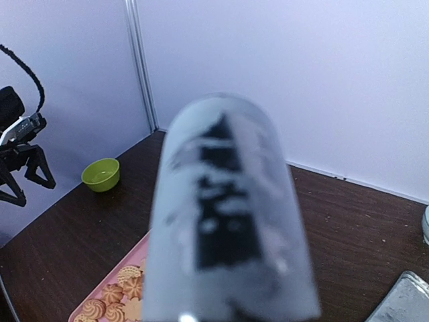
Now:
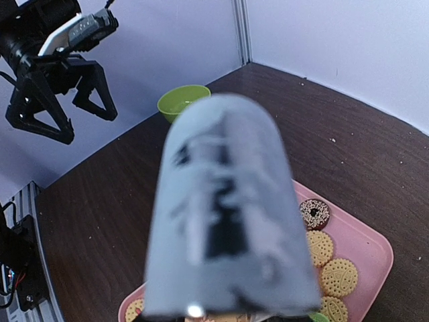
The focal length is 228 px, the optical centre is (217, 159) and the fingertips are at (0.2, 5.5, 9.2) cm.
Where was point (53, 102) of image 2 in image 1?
[9, 178]
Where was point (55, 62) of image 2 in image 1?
[9, 149]
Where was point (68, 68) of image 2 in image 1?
[18, 153]
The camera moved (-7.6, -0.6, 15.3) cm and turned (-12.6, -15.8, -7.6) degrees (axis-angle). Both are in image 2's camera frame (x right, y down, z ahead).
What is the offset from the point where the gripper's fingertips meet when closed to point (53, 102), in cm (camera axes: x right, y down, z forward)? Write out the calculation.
Same point in image 1: (9, 178)
Lens distortion: too large to triangulate
Depth by eye ≈ 17.4 cm
Right of the camera ≈ -15.8 cm
Down from the camera ≈ -5.4 cm
Offset = (right, down, depth) - fingertips = (-15.8, -5.4, 17.4) - (0.2, 5.5, 9.2) = (-16.0, -10.9, 8.2) cm
Between the fingers? no
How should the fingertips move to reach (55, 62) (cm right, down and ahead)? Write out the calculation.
Same point in image 1: (9, 149)
Lens distortion: too large to triangulate
Depth by eye ≈ 19.6 cm
Right of the camera ≈ -18.4 cm
Down from the camera ≈ -11.0 cm
Offset = (right, down, depth) - fingertips = (-18.4, -11.0, 19.6) - (0.2, 5.5, 9.2) = (-18.6, -16.5, 10.4) cm
Between the fingers? no
